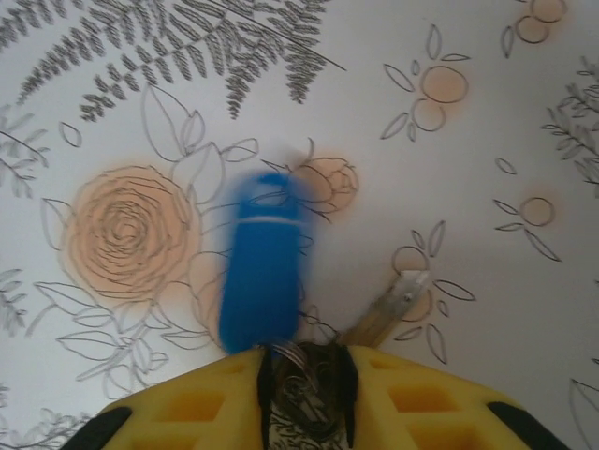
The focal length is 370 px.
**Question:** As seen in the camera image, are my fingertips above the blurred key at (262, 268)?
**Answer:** No.

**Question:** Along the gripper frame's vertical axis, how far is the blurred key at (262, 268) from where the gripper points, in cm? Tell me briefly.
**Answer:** Roughly 1.8 centimeters up.

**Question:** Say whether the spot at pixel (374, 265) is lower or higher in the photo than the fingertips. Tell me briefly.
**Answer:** The spot at pixel (374, 265) is higher in the photo.

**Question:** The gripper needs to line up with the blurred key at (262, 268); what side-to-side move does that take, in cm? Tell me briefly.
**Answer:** Close to 1.2 centimeters to the left.

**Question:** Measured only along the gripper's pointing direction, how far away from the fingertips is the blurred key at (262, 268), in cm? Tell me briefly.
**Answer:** 1.7 centimeters along the approach axis.

